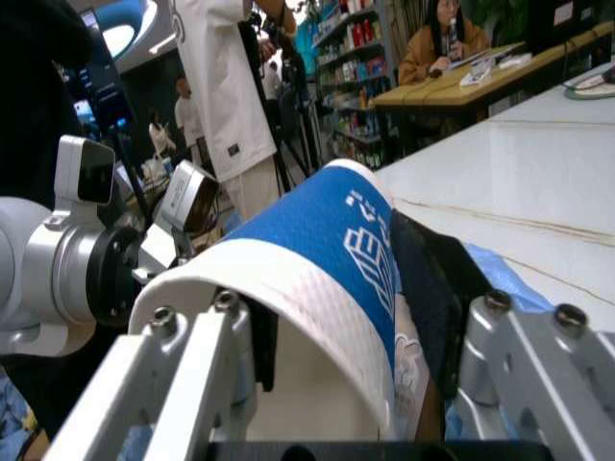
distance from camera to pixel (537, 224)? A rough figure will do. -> 18 in
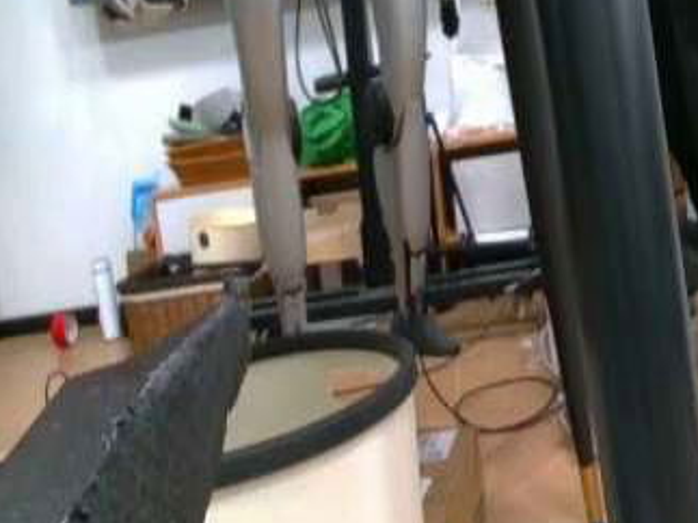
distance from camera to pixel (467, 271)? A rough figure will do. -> 80 in
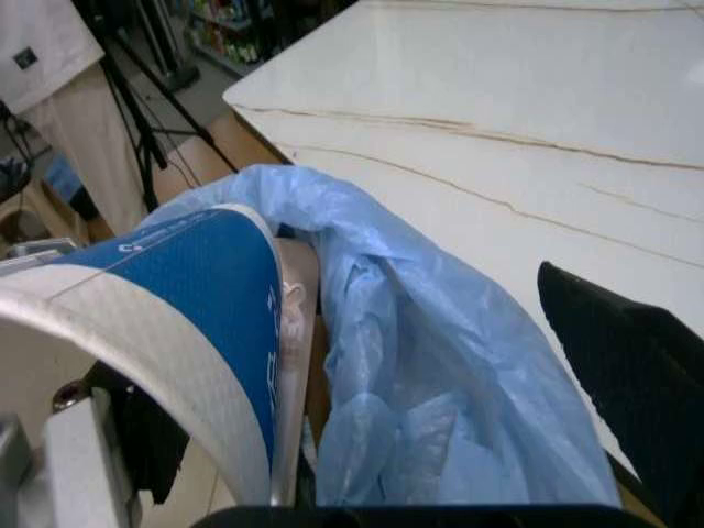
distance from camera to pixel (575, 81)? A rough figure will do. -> 18 in
